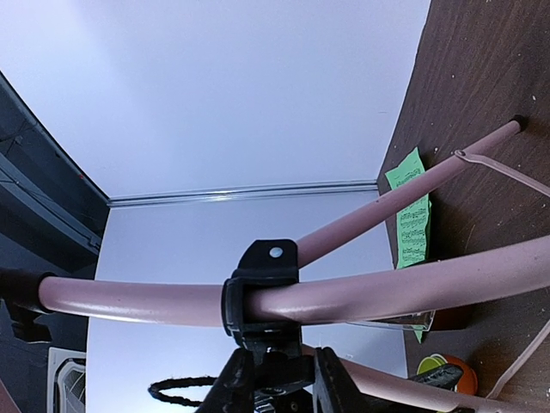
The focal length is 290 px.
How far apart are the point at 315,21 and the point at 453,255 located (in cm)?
46.8

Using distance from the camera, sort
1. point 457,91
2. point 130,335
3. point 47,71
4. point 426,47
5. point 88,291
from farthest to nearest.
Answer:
point 130,335
point 47,71
point 426,47
point 457,91
point 88,291

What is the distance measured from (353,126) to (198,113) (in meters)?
0.378

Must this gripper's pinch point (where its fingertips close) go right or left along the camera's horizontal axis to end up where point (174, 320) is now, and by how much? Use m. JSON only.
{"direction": "left", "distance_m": 0.044}

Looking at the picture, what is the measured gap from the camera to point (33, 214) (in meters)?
1.925

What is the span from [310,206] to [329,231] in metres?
0.779

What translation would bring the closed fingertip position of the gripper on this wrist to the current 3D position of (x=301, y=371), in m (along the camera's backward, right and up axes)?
(0.005, 0.006, -0.001)

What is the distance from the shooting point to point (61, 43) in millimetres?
419

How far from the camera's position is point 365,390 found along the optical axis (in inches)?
4.59

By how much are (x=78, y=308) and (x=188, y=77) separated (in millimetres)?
549

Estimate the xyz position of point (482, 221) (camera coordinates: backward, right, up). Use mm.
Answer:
(-336, 281, -24)

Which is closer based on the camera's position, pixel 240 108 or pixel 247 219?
pixel 240 108

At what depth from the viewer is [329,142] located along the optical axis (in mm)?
745

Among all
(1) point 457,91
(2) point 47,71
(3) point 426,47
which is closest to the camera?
(1) point 457,91

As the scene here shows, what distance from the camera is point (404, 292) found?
0.083 meters

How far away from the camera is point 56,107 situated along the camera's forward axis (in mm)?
564

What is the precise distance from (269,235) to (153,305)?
2.505 feet

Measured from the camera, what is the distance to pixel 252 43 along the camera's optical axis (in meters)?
0.490

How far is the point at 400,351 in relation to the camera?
669 millimetres

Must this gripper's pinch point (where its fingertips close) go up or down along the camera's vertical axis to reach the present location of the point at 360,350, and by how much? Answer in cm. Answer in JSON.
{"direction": "down", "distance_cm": 33.1}

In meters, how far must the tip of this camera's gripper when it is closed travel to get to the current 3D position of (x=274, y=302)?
0.022

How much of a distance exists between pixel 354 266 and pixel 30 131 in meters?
2.780

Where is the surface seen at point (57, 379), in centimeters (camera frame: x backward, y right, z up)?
(-145.1, -164.5, -129.5)

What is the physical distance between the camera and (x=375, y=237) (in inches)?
33.01

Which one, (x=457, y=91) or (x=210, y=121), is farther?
(x=210, y=121)

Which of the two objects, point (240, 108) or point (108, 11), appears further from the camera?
point (240, 108)

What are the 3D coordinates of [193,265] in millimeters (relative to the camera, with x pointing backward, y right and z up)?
(-835, -255, -183)
